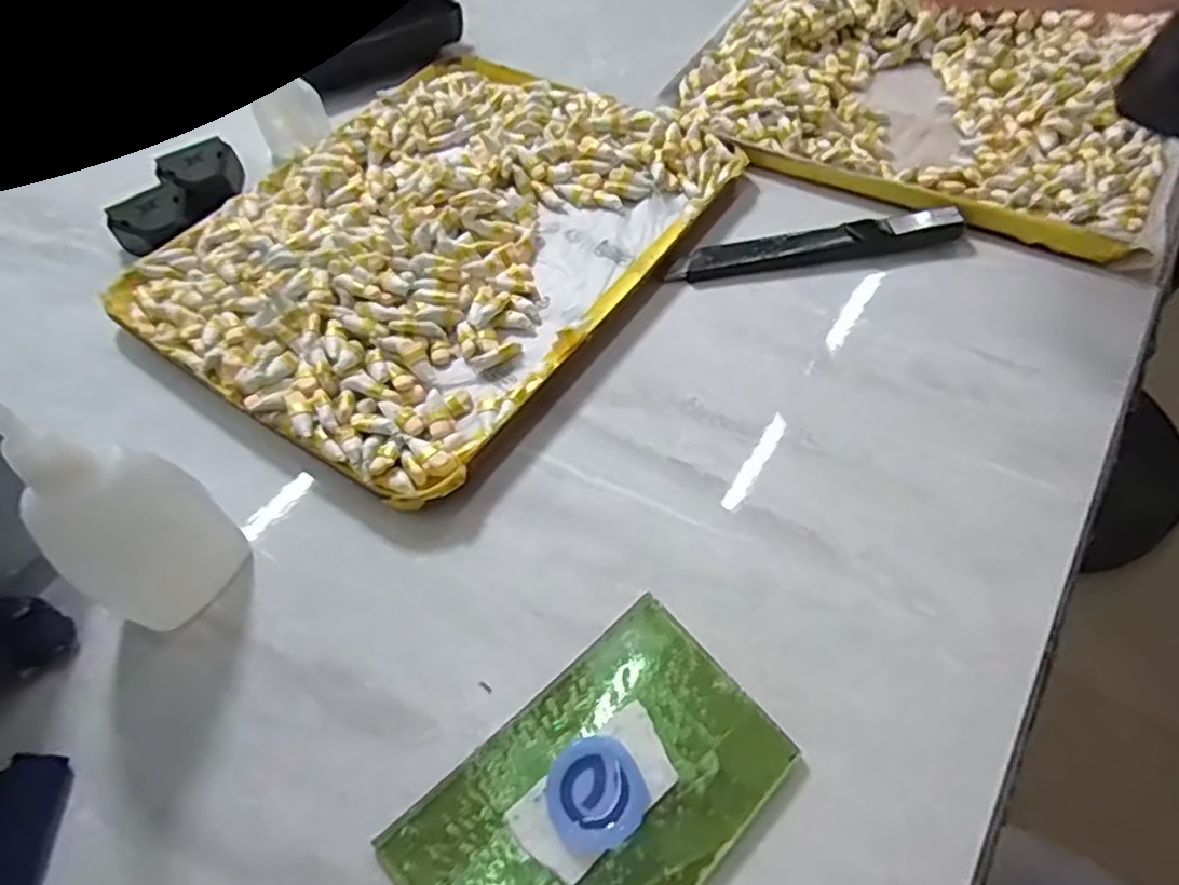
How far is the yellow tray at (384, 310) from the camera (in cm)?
32.2
